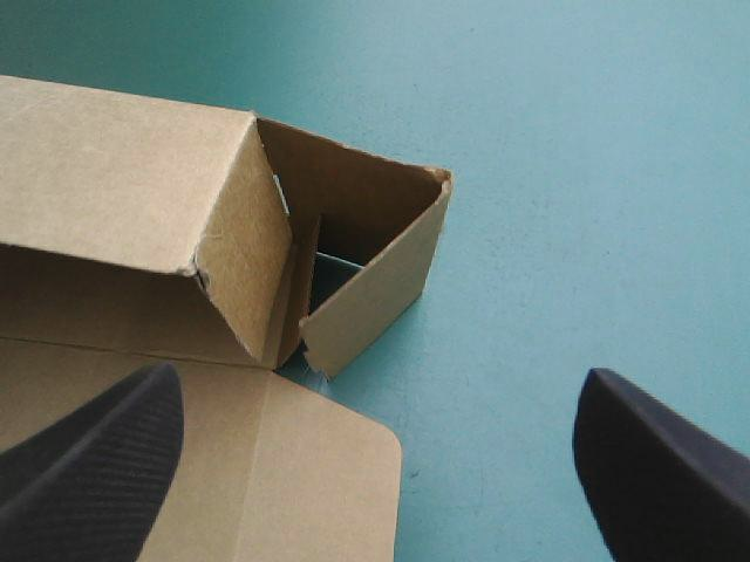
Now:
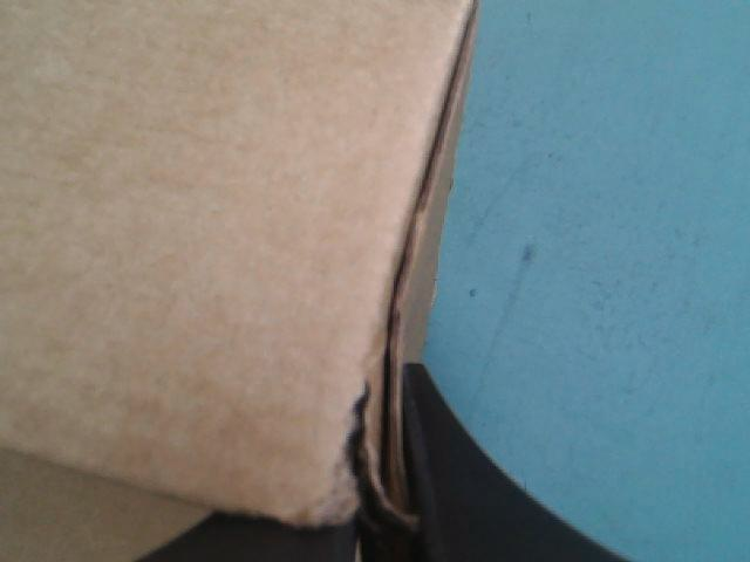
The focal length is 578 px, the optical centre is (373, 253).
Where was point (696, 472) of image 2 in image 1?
[579, 349]
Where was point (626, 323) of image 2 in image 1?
[513, 263]
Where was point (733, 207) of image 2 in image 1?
[565, 183]
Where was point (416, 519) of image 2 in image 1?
on the gripper
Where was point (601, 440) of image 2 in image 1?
[512, 339]
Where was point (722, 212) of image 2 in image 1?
[559, 187]
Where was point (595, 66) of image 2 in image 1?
[462, 112]
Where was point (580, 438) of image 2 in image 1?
[498, 340]
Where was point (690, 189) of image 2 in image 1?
[536, 176]
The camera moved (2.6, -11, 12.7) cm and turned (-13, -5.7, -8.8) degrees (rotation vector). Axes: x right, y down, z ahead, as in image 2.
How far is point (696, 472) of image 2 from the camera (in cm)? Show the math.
In image 1: (579, 349)
Lens distortion: small
Corrected for the turn = (579, 349) rotated by (13, 5.7, 8.8) degrees = (634, 254)
Disparity in y = 254 - 472 = -218 px
Pixels from centre = 254 - 253 = 1 px
Depth = (focal length * move down - pixels from centre * move ahead) / disparity = (578 * (-11) - 1 * 12.7) / (-218) = (-6358 - 12.7) / (-218) = -6370.7 / (-218) = 29.2 cm
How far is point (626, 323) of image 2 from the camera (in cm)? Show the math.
In image 1: (513, 263)
Lens distortion: small
Corrected for the turn = (513, 263) rotated by (13, 5.7, 8.8) degrees = (586, 156)
Disparity in y = 156 - 323 = -167 px
Pixels from centre = 156 - 253 = -97 px
Depth = (focal length * move down - pixels from centre * move ahead) / disparity = (578 * (-11) - (-97) * 12.7) / (-167) = (-6358 - (-1231.9)) / (-167) = -5126.1 / (-167) = 30.7 cm
